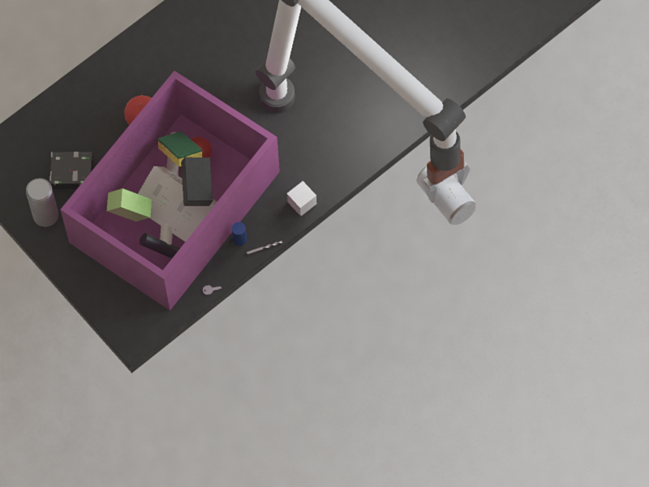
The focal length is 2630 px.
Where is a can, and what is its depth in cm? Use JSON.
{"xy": [42, 202], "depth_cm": 531.1}
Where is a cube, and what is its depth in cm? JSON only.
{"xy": [302, 198], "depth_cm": 539.8}
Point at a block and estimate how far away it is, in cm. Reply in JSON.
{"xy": [129, 204], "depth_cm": 529.9}
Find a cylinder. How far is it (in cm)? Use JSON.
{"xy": [238, 234], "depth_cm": 535.0}
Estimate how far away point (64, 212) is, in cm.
525.4
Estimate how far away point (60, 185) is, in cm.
544.2
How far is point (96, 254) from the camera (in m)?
5.36
